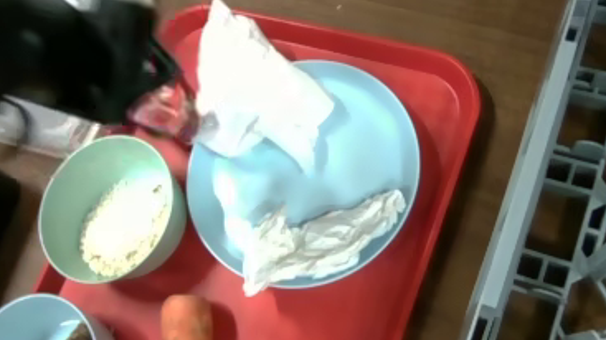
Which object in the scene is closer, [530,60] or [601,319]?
[601,319]

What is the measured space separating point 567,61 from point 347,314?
0.721 ft

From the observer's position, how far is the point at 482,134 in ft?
1.326

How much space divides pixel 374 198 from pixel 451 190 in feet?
0.190

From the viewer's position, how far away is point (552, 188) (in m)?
0.364

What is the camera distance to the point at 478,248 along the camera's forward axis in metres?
0.376

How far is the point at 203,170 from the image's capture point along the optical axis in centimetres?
43.8

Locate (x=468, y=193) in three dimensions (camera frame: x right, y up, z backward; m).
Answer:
(0.123, -0.018, -0.391)

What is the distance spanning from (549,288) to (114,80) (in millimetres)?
295

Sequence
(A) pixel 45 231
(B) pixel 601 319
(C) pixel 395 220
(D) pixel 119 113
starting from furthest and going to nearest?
(A) pixel 45 231
(C) pixel 395 220
(B) pixel 601 319
(D) pixel 119 113

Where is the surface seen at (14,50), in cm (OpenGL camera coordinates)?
(-12.7, 5.2, -24.5)

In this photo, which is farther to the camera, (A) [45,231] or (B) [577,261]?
(A) [45,231]

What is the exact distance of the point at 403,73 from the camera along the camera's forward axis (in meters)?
0.439

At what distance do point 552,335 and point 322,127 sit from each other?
8.99 inches

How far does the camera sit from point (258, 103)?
1.436 feet

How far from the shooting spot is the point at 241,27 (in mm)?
448

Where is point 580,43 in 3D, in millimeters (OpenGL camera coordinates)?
(166, 75, -316)

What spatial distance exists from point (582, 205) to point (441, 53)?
154 mm

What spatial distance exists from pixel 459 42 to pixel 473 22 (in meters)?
0.021

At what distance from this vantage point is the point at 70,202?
442 mm

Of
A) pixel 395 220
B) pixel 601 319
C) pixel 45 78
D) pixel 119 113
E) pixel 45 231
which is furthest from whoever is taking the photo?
pixel 45 231

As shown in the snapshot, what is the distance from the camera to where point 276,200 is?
428 millimetres

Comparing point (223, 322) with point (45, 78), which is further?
point (223, 322)
